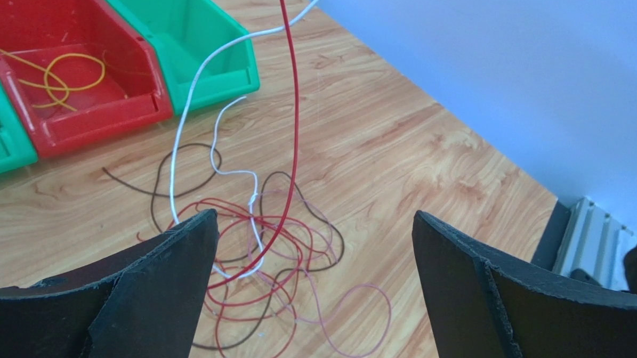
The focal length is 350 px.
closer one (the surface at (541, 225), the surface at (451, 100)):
The surface at (541, 225).
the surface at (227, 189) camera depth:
35.0 cm.
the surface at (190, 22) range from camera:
45.1 cm.
